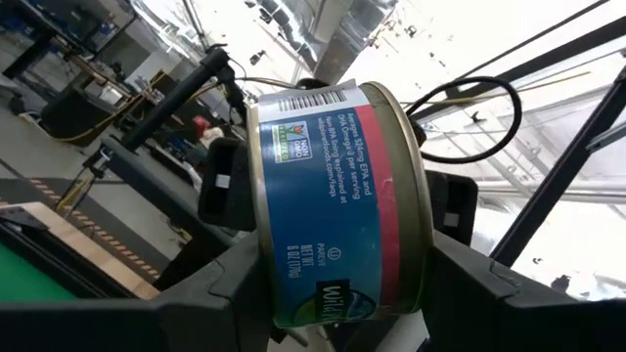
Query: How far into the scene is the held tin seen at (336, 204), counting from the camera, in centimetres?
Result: 8.1
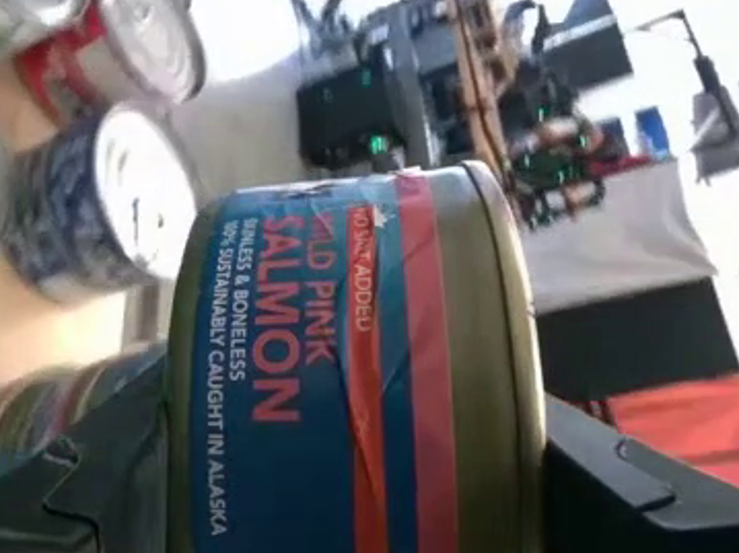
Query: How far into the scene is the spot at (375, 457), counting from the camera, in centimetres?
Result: 7.7
